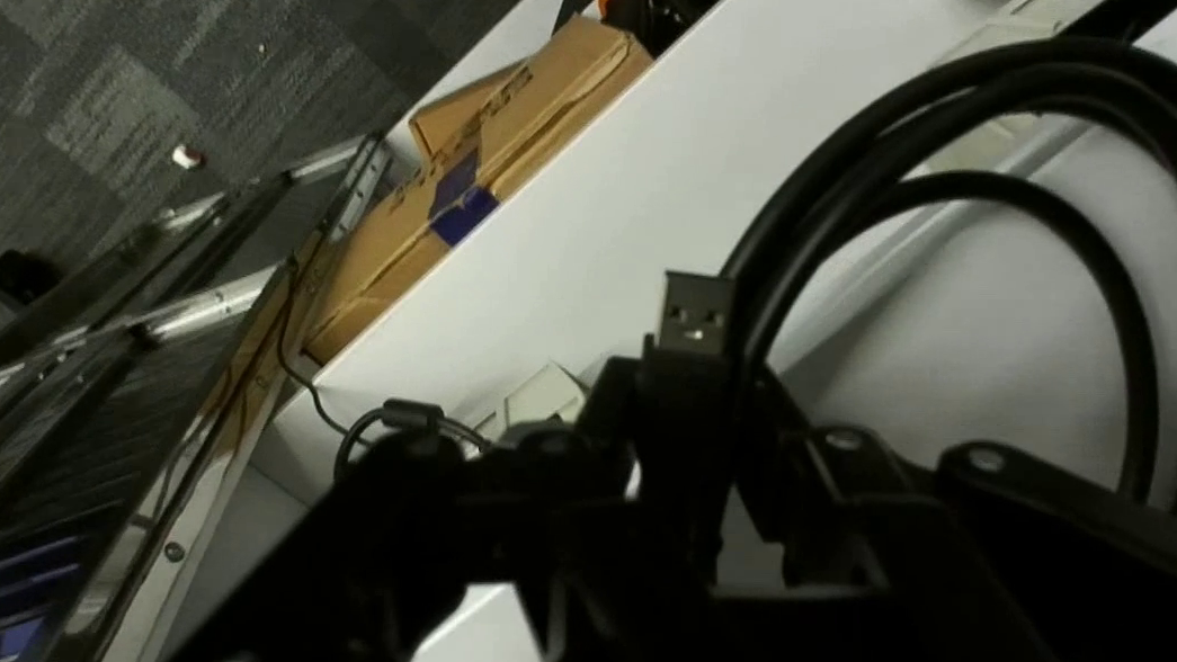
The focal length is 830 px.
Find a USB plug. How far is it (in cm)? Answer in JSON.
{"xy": [694, 316], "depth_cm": 15.7}
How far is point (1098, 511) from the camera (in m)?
0.107
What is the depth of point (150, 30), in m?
1.372
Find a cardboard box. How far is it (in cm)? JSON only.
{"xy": [538, 114], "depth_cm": 58.1}
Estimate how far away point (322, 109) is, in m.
1.440
